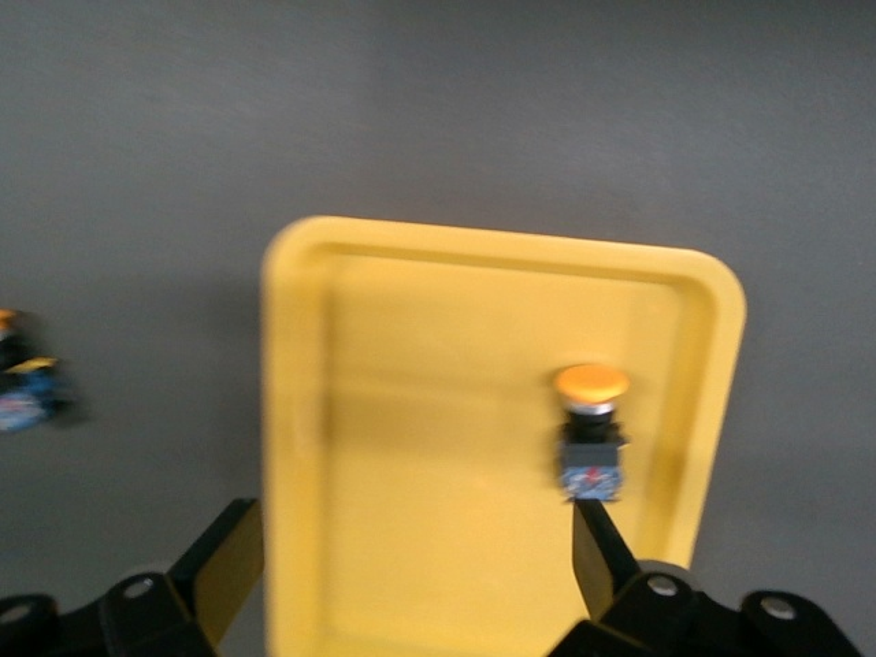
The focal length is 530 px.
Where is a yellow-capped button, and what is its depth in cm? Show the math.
Position in the image: (594, 383)
Edge pixels: (555, 385), (628, 385)
Size in the image = 628 - 555 = 73 px
Physical size ≈ 4.2 cm
Distance from the camera = focal length * physical size / size in the image = 530 * 4.2 / 73 = 30.5 cm
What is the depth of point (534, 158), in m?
0.303
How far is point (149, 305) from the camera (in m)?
0.349
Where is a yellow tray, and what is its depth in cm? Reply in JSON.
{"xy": [418, 516], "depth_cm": 36.4}
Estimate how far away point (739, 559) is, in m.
0.351
